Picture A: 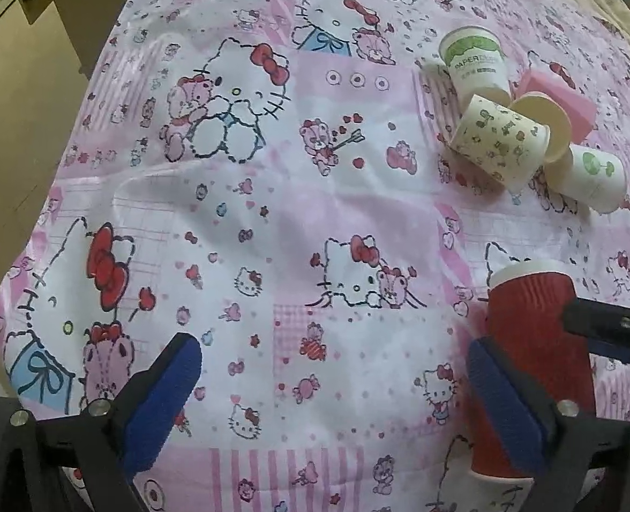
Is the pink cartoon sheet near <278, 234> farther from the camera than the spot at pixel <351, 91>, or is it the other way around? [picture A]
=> The spot at pixel <351, 91>.
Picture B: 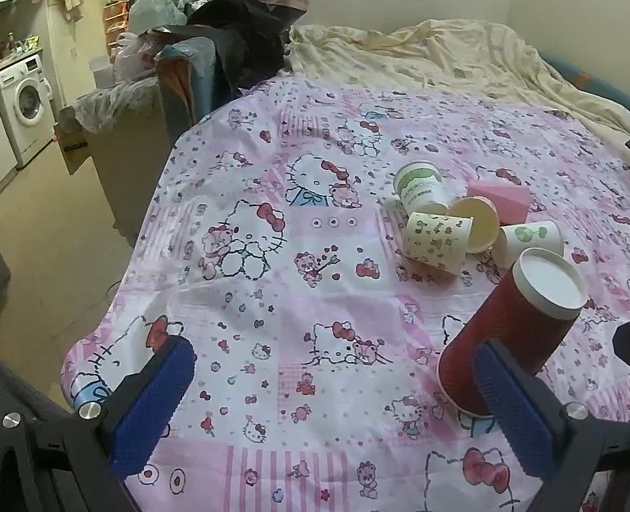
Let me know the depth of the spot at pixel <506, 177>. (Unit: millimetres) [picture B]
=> 526 mm.
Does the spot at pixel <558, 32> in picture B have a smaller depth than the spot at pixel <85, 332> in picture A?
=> No.
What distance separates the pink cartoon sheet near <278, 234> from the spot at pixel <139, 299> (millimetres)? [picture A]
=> 96 mm.
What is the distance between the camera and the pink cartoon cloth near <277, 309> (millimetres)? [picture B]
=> 316 mm.
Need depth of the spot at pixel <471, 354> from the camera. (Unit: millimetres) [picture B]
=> 216 mm.
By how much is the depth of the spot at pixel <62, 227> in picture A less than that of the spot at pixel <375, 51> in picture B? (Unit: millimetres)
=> 1077 mm.
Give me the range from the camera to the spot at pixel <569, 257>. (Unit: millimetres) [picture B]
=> 381 mm.
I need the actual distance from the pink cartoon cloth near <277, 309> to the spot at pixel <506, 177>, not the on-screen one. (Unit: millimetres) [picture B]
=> 484 mm.
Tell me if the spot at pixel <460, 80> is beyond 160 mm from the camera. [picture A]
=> Yes.
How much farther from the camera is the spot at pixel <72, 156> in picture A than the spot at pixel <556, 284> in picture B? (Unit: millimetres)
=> 51 mm.
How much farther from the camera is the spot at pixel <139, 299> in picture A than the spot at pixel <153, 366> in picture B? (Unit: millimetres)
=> 79 mm.
